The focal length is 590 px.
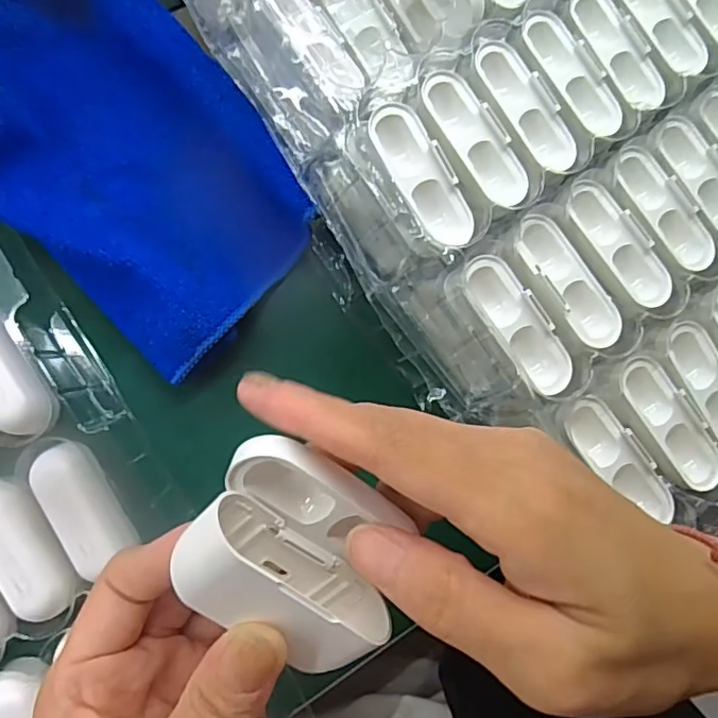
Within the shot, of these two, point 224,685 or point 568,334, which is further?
point 568,334

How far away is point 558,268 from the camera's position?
0.863 feet

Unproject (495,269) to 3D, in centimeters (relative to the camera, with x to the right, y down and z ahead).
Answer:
(5.8, -3.8, 25.2)

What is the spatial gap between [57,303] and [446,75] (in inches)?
8.25

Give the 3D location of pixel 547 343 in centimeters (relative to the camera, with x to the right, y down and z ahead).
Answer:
(8.1, -0.7, 25.4)

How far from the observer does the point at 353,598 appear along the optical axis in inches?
7.17

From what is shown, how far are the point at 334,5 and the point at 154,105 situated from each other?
0.317 ft

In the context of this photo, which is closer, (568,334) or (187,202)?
(568,334)

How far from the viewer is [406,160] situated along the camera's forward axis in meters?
0.250

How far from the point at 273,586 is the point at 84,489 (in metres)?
0.143

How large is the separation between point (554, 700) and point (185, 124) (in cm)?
27.3

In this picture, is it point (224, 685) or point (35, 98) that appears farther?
point (35, 98)

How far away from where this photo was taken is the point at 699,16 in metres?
0.290

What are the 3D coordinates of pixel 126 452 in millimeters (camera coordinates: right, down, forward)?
(-111, 45, 283)

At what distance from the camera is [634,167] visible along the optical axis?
28.0 cm

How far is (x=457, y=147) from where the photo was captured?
0.257 meters

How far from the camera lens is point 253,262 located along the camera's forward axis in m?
0.293

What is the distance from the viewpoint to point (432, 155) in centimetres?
25.0

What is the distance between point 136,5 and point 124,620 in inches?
10.44

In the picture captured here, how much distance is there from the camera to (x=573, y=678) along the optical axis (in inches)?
5.49

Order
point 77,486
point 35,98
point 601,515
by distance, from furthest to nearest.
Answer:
point 35,98
point 77,486
point 601,515

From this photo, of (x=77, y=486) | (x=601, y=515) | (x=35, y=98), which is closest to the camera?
(x=601, y=515)

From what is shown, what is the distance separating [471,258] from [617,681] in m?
0.159
